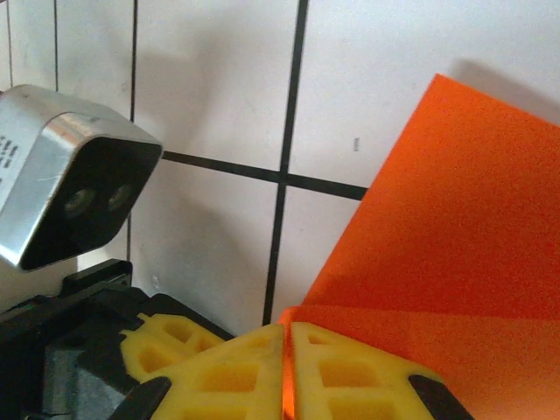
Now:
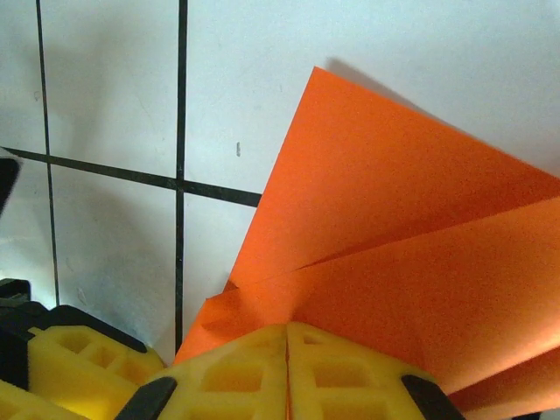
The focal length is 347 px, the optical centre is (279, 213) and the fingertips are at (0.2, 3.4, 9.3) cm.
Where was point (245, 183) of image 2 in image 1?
[358, 178]
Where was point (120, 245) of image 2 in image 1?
[206, 235]
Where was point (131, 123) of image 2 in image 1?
[232, 117]
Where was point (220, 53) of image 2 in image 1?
[344, 50]
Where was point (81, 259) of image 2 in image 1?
[159, 247]
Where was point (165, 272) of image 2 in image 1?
[258, 263]
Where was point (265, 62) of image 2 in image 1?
[397, 59]
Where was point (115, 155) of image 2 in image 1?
[211, 147]
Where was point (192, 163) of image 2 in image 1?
[300, 157]
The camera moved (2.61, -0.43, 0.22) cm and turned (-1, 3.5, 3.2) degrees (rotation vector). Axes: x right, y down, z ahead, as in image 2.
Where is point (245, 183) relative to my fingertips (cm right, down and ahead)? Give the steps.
In image 1: (358, 178)
Lens distortion: small
With the camera's turn undone = (358, 178) rotated by (1, -3.5, -3.2) degrees = (334, 169)
Shift in x = 334 − 245 = 89 px
Pixels from centre = 334 − 279 = 55 px
Depth = (focal length × move right − pixels from centre × move ahead) ÷ shift = (347 × 2.61 − 55 × 0.22) ÷ 89 = (905.67 − 12.1) ÷ 89 = 893.57 ÷ 89 = 10.0 cm
Right of the camera = (x − centre x) × depth ÷ focal length = (245 − 279) × 10.0 ÷ 347 = -1.0 cm
Down from the camera = (y − centre y) × depth ÷ focal length = (183 − 213) × 10.0 ÷ 347 = -0.9 cm
From the fingertips = (right, down, depth) − fingertips = (-1.0, -0.9, 10.0) − (0.2, 3.4, 9.3) = (-1.2, -4.3, 0.7) cm
Between the fingers? no
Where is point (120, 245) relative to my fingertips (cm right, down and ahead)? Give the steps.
In image 1: (206, 235)
Lens distortion: small
With the camera's turn undone = (206, 235) rotated by (1, -3.5, -3.2) degrees = (185, 234)
Shift in x = 185 − 120 = 65 px
Pixels from centre = 185 − 279 = -94 px
Depth = (focal length × move right − pixels from centre × move ahead) ÷ shift = (347 × 2.61 − (-94) × 0.22) ÷ 65 = (905.67 − (-20.68)) ÷ 65 = 926.35 ÷ 65 = 14.3 cm
Right of the camera = (x − centre x) × depth ÷ focal length = (120 − 279) × 14.3 ÷ 347 = -6.6 cm
Down from the camera = (y − centre y) × depth ÷ focal length = (245 − 213) × 14.3 ÷ 347 = 1.3 cm
From the fingertips = (right, down, depth) − fingertips = (-6.6, 1.3, 14.3) − (0.2, 3.4, 9.3) = (-6.8, -2.1, 5.0) cm
Between the fingers? no
